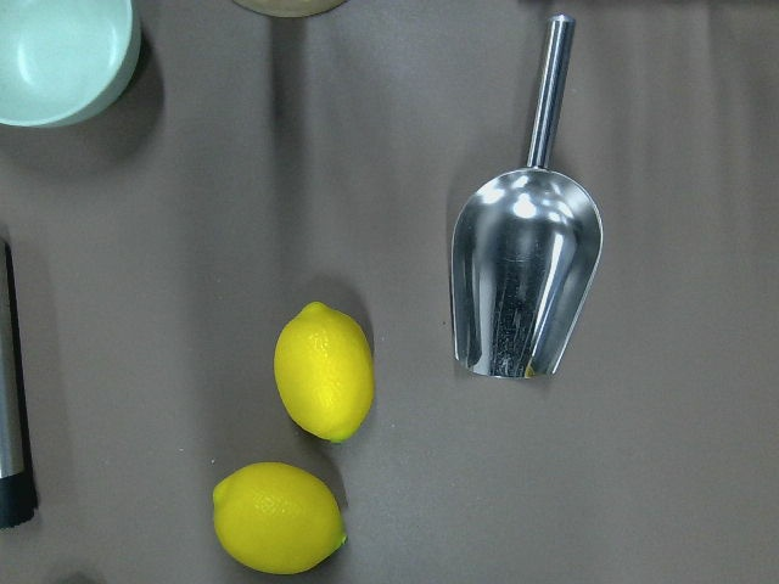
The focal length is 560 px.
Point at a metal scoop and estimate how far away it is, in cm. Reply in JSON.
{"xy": [528, 236], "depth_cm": 36.7}
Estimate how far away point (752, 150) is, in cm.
40.1
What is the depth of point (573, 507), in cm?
41.1
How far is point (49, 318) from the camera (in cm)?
40.8
